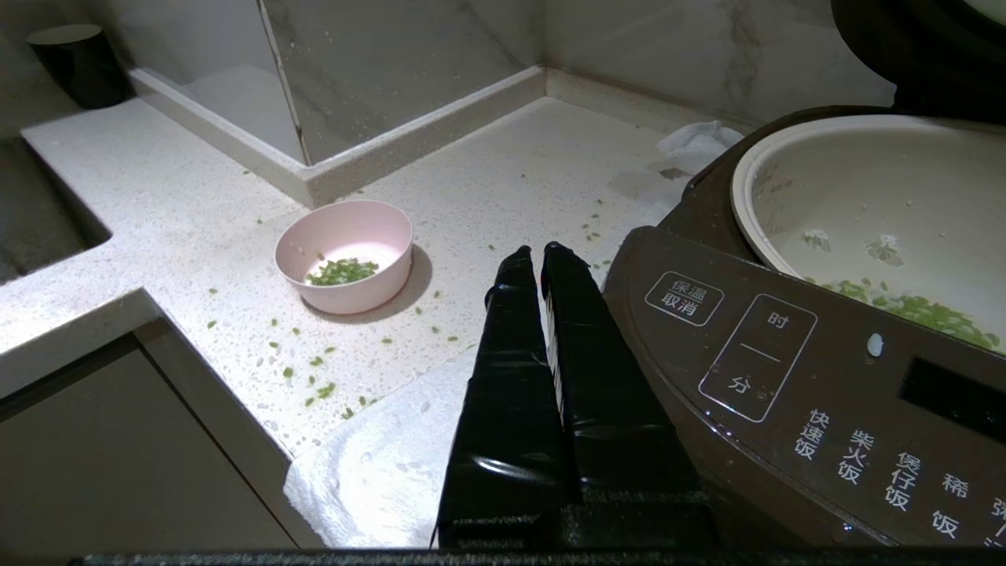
Q1. If the goal is to get the lid nearer the photo's vertical midline, should I tap its left or right side?
A1. Right.

Q2. Which half of the photo should I crop off to keep the lid, right or left?
A2. Left.

